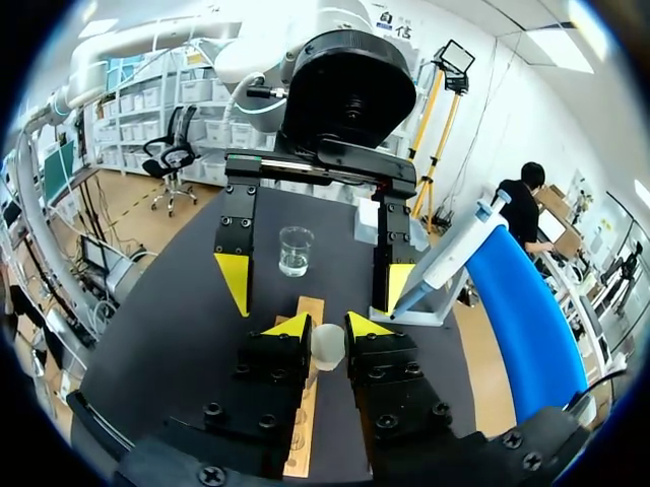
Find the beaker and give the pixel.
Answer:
(296, 252)

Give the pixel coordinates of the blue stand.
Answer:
[518, 304]

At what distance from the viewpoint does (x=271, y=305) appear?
1.183ft

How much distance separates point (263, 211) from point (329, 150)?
1.624ft

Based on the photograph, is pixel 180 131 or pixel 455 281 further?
pixel 180 131

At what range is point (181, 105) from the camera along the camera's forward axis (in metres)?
1.44

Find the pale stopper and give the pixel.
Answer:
(327, 345)

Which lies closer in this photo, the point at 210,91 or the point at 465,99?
the point at 210,91

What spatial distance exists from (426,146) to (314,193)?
50.79 inches

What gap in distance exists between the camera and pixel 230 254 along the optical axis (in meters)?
0.11

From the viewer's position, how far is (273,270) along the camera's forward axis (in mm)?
429

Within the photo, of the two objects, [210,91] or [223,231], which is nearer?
[223,231]

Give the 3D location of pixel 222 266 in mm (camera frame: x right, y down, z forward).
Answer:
(-59, 16, 107)

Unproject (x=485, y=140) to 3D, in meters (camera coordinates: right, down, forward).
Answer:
(1.824, -1.122, 1.814)

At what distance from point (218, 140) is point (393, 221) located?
2104 mm

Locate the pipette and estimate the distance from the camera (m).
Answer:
(445,260), 0.224 m

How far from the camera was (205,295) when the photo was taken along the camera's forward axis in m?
0.34

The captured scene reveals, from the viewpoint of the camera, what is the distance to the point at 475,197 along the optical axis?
7.353 feet

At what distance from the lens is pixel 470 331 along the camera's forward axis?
1.26 m

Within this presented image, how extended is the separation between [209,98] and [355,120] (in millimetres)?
2231

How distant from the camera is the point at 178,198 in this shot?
1805mm
